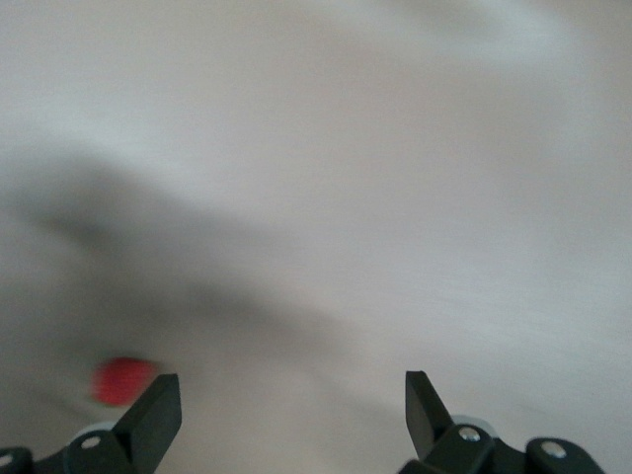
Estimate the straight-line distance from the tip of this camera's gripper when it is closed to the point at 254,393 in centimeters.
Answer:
11.7

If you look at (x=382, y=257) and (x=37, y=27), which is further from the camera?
(x=37, y=27)

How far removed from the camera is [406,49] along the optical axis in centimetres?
27.6

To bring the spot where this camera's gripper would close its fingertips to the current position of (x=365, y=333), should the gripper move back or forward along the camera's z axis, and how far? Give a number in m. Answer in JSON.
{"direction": "forward", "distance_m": 0.101}

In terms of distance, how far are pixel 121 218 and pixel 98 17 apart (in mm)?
156

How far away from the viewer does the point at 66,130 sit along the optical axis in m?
0.283

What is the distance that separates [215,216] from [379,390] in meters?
0.167

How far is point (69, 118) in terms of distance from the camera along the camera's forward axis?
0.931 ft

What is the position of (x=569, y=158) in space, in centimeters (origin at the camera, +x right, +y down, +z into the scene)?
(17.7, -5.6, 26.7)

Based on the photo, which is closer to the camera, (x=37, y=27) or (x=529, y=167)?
(x=529, y=167)

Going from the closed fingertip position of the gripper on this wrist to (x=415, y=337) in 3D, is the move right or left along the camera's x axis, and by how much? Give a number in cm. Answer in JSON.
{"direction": "right", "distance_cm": 7.8}

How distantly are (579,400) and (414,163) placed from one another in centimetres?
19.7

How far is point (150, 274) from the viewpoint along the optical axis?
0.274 m

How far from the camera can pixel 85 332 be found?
27.3 centimetres

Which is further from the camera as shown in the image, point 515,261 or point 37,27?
point 37,27

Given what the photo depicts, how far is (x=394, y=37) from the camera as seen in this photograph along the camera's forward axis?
0.277m

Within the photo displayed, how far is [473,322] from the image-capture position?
10.34 inches

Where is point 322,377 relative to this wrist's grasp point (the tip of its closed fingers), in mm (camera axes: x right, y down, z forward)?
(13, 37, 100)

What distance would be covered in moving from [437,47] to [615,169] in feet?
0.497

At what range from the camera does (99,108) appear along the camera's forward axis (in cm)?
28.3

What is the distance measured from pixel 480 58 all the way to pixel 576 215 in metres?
0.130

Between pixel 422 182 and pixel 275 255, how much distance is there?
0.381 feet

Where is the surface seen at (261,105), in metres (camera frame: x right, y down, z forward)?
(-0.042, -0.097, 0.278)

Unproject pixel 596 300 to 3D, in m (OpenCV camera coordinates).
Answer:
(0.192, 0.043, 0.260)

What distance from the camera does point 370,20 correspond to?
278mm
